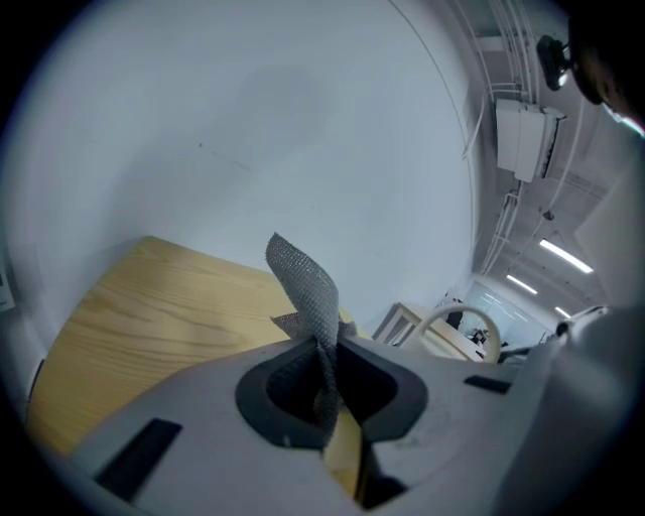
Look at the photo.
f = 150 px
the cloth seen at (308, 286) observed depth: 9.3 cm.
more distant of the spot at pixel (222, 168) / the spot at pixel (435, 260): The spot at pixel (435, 260).
the spot at pixel (457, 221) depth value: 115.7 cm.
depth of the spot at pixel (298, 271): 9.4 cm.
closer to viewer the spot at pixel (427, 210) vs the spot at pixel (233, 249): The spot at pixel (233, 249).
the spot at pixel (402, 147) depth from viewpoint: 49.7 cm.
